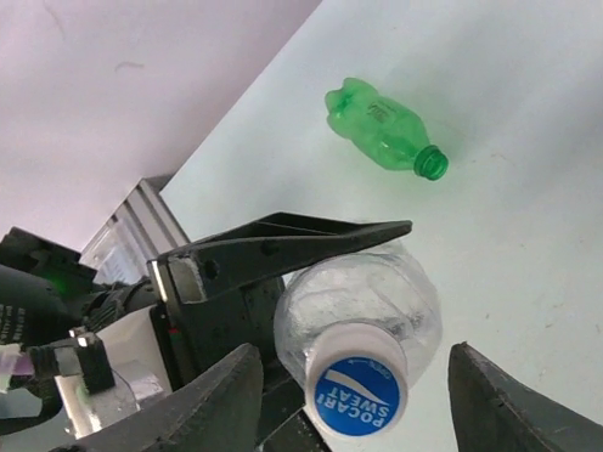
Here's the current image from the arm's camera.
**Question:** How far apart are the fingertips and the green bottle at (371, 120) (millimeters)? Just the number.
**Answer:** 405

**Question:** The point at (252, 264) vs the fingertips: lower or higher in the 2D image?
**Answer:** higher

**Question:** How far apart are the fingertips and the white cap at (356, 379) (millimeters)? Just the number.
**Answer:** 8

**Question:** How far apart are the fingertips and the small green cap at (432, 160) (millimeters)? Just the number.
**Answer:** 374

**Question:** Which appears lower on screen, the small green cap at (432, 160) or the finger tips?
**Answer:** the finger tips

